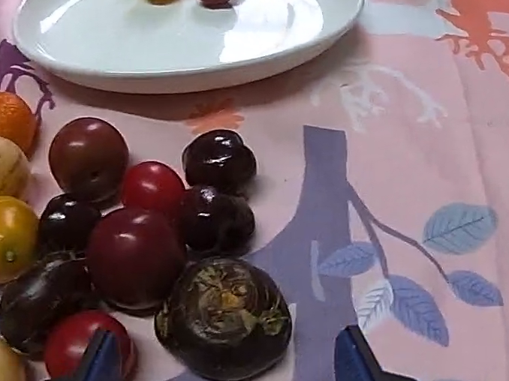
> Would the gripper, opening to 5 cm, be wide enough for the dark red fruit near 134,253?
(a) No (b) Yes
(b)
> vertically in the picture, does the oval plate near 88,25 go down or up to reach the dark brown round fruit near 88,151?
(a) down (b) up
(a)
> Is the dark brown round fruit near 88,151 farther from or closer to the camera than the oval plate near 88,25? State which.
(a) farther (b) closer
(b)
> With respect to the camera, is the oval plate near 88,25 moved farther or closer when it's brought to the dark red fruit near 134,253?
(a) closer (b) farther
(a)
